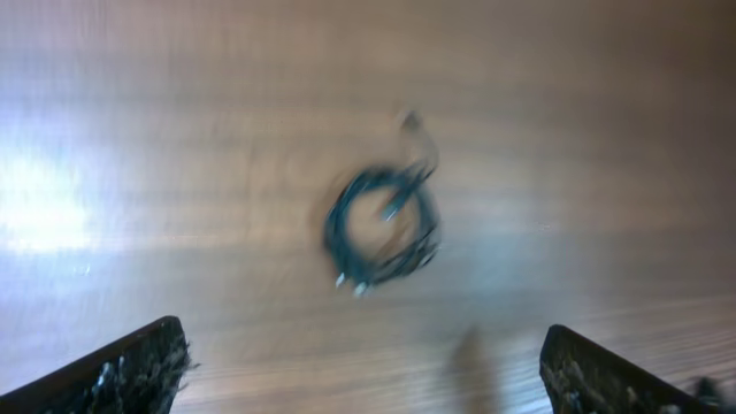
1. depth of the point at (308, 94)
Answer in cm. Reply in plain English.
The distance from the camera to the point at (308, 94) is 41 cm.
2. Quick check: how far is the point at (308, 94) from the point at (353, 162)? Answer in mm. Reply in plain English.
A string stretched from the point at (308, 94) to the point at (353, 162) would measure 89 mm.
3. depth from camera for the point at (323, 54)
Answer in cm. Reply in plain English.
In this image, the depth of the point at (323, 54) is roughly 42 cm.
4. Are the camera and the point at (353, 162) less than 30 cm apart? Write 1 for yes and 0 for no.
0
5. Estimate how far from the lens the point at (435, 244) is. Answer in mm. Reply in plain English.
From the lens, the point at (435, 244) is about 451 mm away.
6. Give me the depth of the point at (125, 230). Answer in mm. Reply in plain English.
The range from the camera to the point at (125, 230) is 350 mm.
